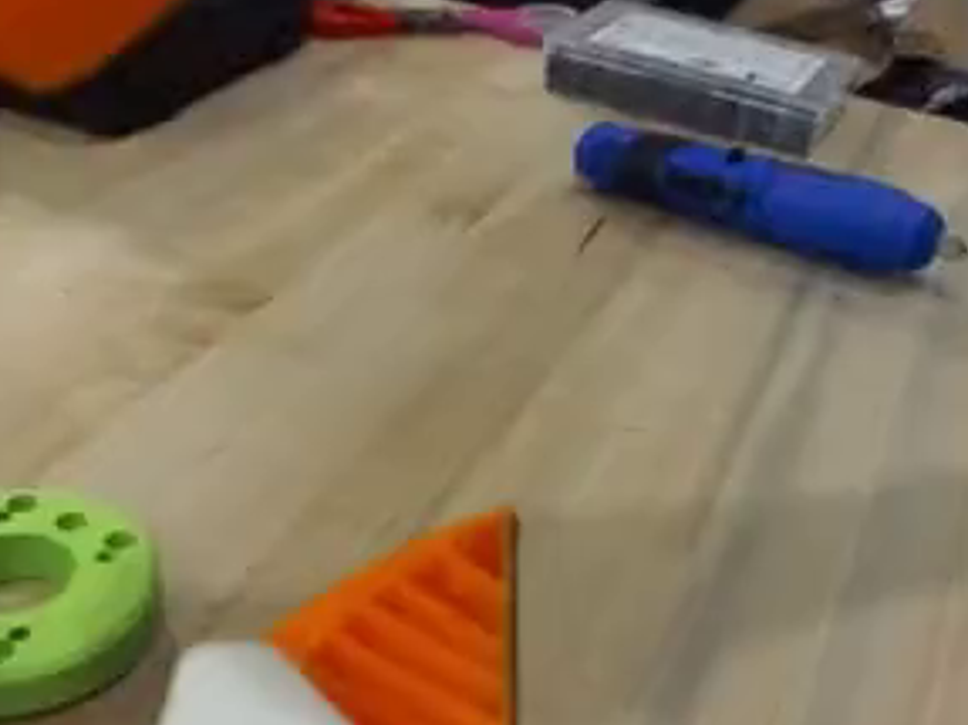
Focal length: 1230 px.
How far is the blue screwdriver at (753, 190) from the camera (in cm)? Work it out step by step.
True size ≈ 22.3 cm
Edge pixels: (582, 136), (962, 256)
Size in the image = sqrt((962 - 582)^2 + (256 - 136)^2) = 398 px
Depth = focal length * true size / size in the image = 1230 * 22.3 / 398 = 68.9 cm
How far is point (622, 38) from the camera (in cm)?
83.2
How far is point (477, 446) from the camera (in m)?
0.493
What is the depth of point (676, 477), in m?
0.491
